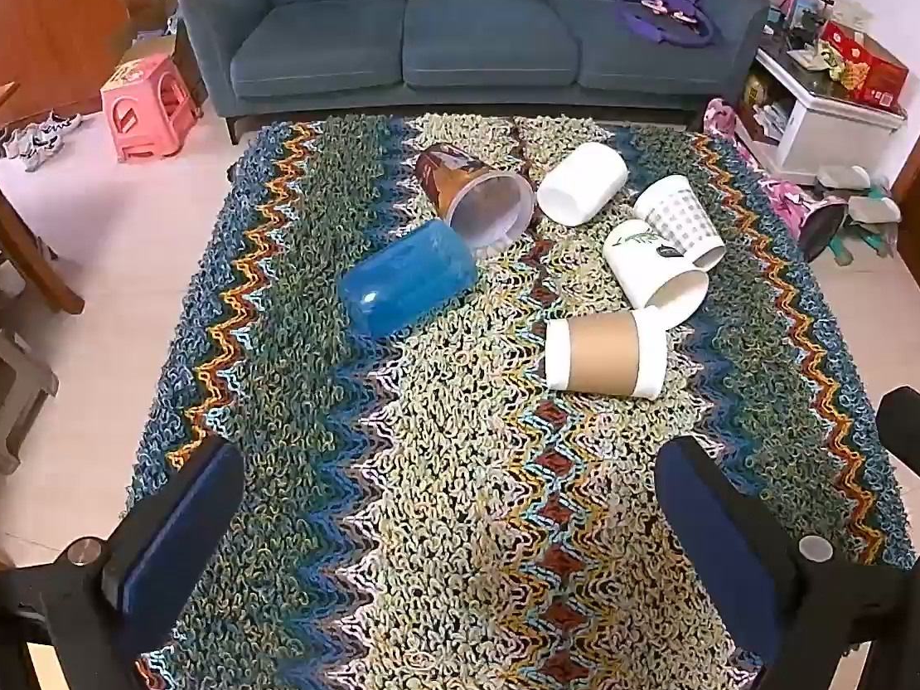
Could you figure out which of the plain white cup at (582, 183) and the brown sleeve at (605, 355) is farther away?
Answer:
The plain white cup is further.
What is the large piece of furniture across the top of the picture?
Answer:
It is a grey-blue sofa.
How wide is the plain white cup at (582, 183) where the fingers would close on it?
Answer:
The plain white cup at (582, 183): about 0.059 m.
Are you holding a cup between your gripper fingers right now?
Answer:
No, the gripper is empty
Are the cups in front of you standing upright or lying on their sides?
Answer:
Lying on their sides
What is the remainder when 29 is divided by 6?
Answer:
The remainder is 5.
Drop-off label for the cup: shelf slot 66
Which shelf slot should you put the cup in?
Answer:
The cup should go in shelf slot 66.
